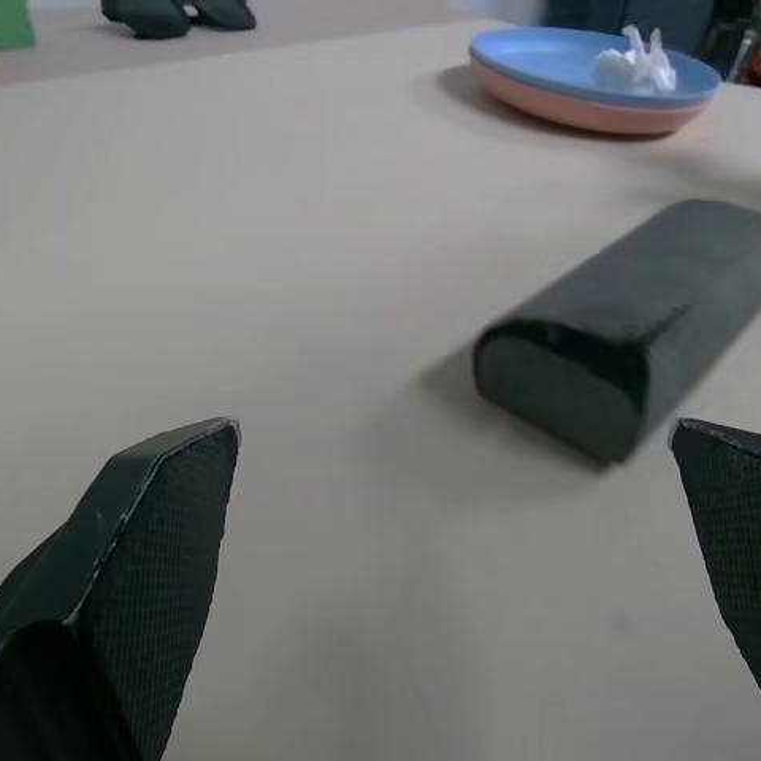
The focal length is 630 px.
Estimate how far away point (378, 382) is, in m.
0.208
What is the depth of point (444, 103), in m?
0.457
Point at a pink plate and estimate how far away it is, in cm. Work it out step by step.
Pixel: (563, 110)
Opposite edges: (482, 84), (686, 123)
Size in the image = √((686 − 482)² + (123 − 84)²) = 208 px
Physical size ≈ 15.0 cm
Depth = focal length × physical size ÷ size in the image = 630 × 15.0 ÷ 208 = 45.4 cm
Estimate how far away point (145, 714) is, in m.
0.066
